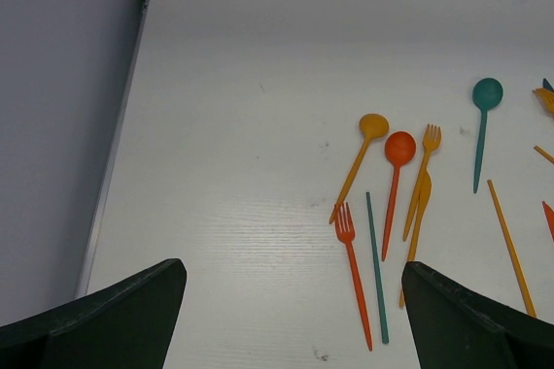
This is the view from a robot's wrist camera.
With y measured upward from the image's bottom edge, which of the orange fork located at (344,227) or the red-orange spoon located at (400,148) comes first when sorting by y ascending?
The orange fork.
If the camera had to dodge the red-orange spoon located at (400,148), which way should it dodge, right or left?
Left.
